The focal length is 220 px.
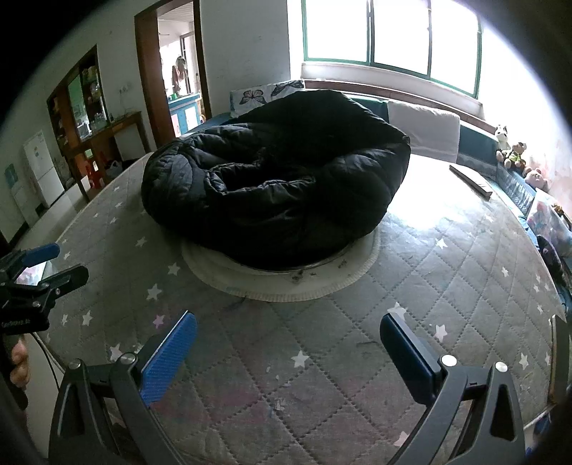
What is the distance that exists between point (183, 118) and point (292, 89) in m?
1.915

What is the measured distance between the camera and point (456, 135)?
118.8 centimetres

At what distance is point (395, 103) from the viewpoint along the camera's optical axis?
1.278m

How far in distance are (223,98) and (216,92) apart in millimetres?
100

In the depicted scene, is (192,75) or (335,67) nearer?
(335,67)

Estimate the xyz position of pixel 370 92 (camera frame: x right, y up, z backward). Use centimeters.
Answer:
(77.1, 140.0, -151.9)

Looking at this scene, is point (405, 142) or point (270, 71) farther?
point (270, 71)

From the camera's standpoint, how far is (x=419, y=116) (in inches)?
48.48

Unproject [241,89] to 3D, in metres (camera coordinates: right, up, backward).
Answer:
(-0.386, 1.382, -1.541)

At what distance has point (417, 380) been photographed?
6.5 centimetres

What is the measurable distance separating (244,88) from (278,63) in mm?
396

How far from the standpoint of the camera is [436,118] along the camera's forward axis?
1180 mm

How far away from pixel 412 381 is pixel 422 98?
7.565ft

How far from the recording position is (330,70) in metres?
1.728

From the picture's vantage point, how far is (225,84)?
1597mm

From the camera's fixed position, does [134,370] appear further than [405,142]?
No

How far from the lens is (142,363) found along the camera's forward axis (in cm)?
6.4
